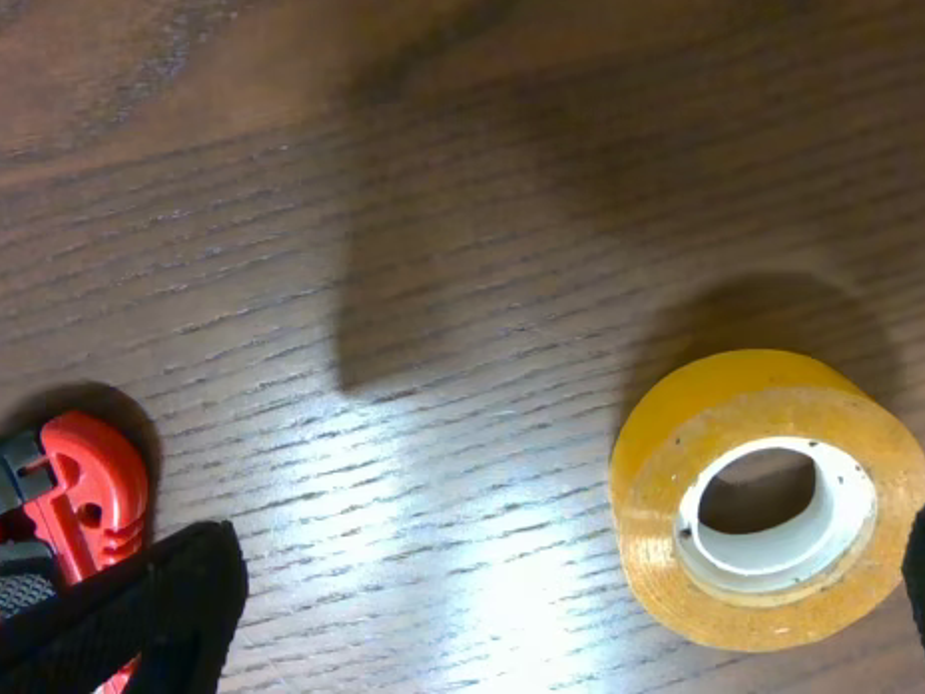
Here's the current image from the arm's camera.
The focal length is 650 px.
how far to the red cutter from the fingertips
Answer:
3.8 inches
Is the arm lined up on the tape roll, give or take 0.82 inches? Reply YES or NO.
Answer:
NO
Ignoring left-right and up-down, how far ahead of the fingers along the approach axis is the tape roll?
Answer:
0.7 inches
